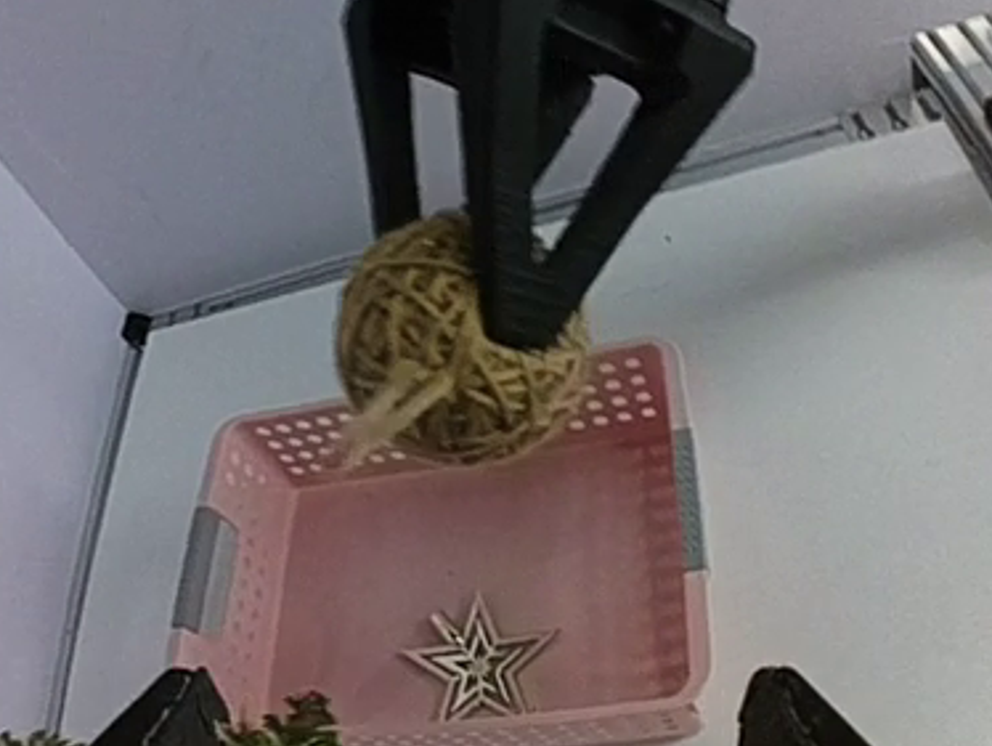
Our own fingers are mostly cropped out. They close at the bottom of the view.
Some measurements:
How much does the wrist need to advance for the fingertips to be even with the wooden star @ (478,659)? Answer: 270 mm
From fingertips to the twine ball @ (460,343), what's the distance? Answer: 88 mm
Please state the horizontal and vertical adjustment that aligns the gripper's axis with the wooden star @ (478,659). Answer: 6 mm left; 323 mm down
